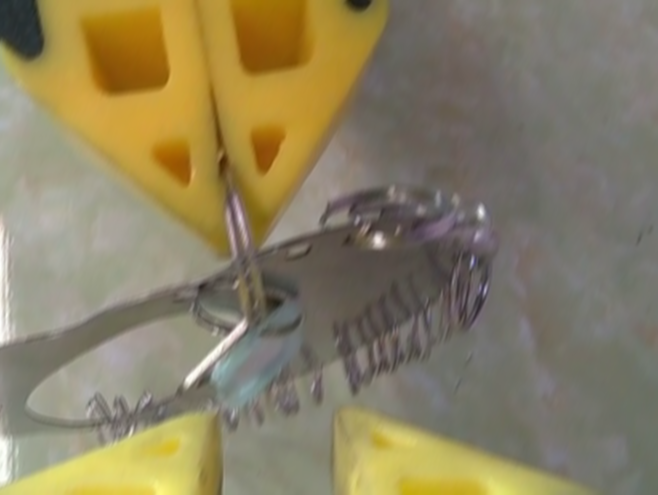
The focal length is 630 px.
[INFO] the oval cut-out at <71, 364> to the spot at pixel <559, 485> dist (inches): 9.2
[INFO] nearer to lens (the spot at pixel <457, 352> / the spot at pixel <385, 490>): spot at pixel <385, 490>
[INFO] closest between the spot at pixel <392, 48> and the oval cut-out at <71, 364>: oval cut-out at <71, 364>
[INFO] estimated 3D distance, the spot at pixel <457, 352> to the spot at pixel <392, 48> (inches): 6.5
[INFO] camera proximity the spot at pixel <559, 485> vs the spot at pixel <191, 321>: spot at pixel <559, 485>
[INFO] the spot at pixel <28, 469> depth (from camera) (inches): 9.7
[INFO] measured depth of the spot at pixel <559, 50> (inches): 14.1
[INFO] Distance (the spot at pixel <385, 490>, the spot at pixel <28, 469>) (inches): 8.9
